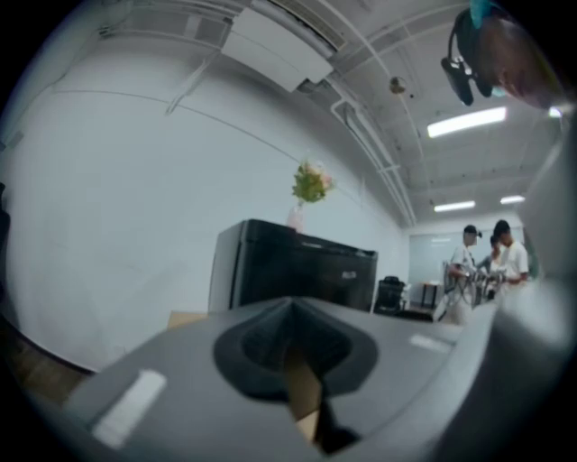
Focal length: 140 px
Please estimate how far the spot at x=325, y=217 lies from the spot at x=231, y=263. Give it in feet.
4.7 ft
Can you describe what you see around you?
I'm in a bright room with white walls, long ceiling lights and exposed pipes and ducts overhead. Ahead of me is a black, boxy appliance with a vase of flowers on top. On the right, two people stand in the background near some equipment, and someone wearing a headset is close by at the upper right.
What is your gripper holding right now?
Nothing that I can see
I'm wondering how far the spot at x=397, y=175 is from the spot at x=369, y=233. Give it in feet.
3.9 ft
Please give distance of the fridge at x=297, y=266 from the spot at x=190, y=244. Give it in feet.
2.7 ft
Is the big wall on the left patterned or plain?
Plain white
Give me the range from the camera to the fridge at x=297, y=266. Give it in feet.
0.6 ft
